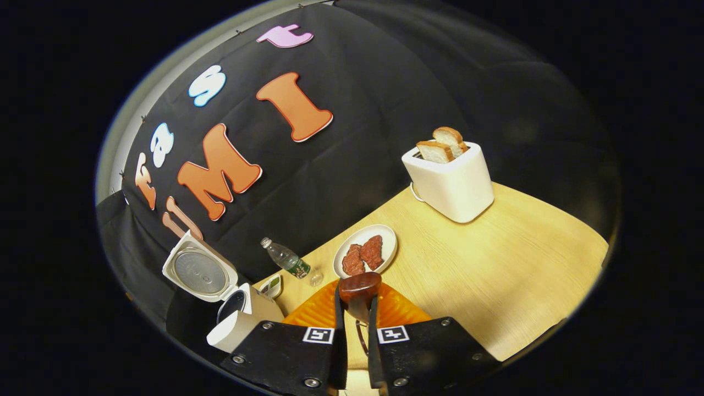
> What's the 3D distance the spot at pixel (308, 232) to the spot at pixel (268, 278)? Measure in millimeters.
346 millimeters.
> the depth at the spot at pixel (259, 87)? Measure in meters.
0.433 meters.
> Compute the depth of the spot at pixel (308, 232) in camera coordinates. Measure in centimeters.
69.1 centimeters.
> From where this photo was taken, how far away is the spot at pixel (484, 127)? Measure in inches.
19.0 inches.
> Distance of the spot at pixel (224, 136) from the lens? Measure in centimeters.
46.9 centimeters.
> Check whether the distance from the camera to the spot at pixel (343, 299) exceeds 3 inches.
Yes.
